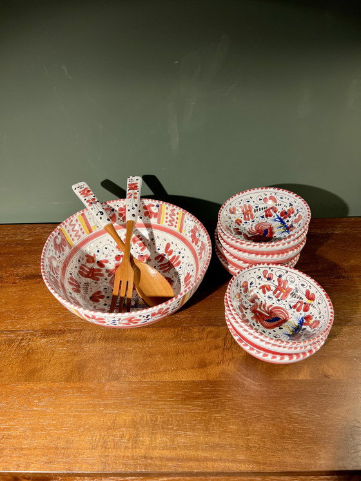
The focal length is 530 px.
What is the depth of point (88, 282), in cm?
92.2
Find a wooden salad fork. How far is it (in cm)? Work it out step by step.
Position in the image: (126, 262)
Endpoints: (119, 311), (136, 177)
Apparent size = √((136 - 119)² + (311 - 177)²) = 135 px
Physical size ≈ 22.2 cm
Distance = focal length × physical size / apparent size = 530 × 22.2 / 135 = 87.2 cm
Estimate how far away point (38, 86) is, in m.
0.89
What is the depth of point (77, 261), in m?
0.93
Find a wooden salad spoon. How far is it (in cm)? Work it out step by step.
Position in the image: (142, 269)
Endpoints: (77, 183), (164, 302)
Apparent size = √((164 - 77)² + (302 - 183)²) = 147 px
Physical size ≈ 24.3 cm
Distance = focal length × physical size / apparent size = 530 × 24.3 / 147 = 87.6 cm
